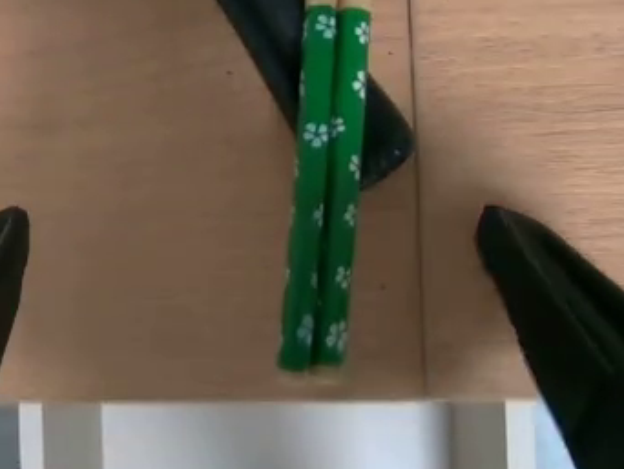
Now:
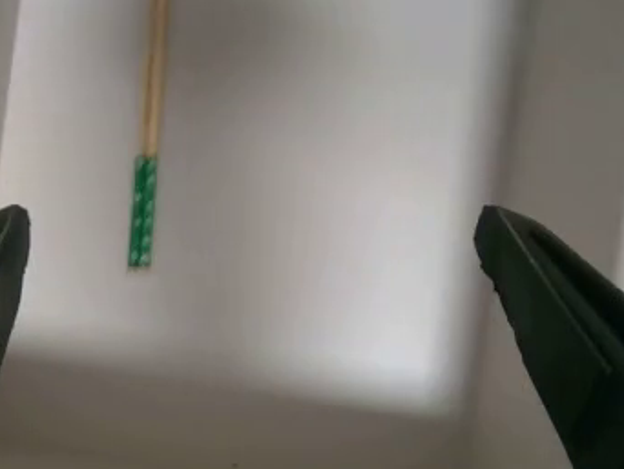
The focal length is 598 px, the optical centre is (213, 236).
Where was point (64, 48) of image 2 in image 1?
hidden
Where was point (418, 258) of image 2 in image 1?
[417, 407]
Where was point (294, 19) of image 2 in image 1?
hidden
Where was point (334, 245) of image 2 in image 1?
[354, 406]
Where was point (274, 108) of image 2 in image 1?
hidden
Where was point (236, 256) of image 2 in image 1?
[285, 423]
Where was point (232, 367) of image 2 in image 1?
out of view
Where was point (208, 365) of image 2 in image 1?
out of view
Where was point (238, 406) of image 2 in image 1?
out of view
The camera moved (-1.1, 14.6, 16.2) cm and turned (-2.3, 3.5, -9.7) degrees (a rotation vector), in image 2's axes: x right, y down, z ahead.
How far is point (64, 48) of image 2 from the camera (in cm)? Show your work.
In image 1: hidden, so can't triangulate
Depth by eye ≈ 40.4 cm
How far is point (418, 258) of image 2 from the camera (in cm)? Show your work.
In image 1: (417, 407)
Lens distortion: small
With the camera's turn undone = (417, 407) rotated by (2.3, -3.5, 9.7) degrees = (347, 407)
Parallax in y = 407 − 258 = 149 px
Pixels from centre = 407 − 236 = 171 px
Depth = (focal length × move down − pixels from centre × move ahead) / parallax = (598 × 14.6 − 171 × 16.2) / 149 = (8730.8 − 2770.2) / 149 = 5960.6 / 149 = 40.0 cm
